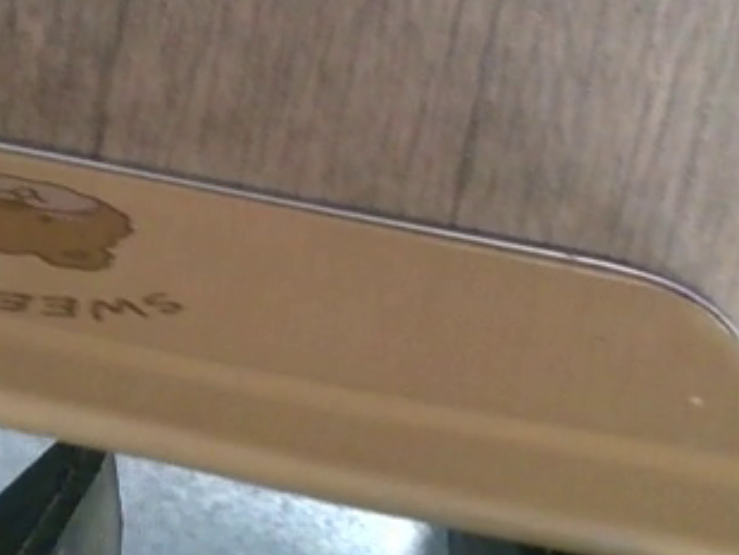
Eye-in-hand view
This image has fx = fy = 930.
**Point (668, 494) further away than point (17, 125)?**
no

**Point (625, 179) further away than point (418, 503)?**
yes

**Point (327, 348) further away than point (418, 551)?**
no

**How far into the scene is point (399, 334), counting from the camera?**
80 mm

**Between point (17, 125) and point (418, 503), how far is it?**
73 mm

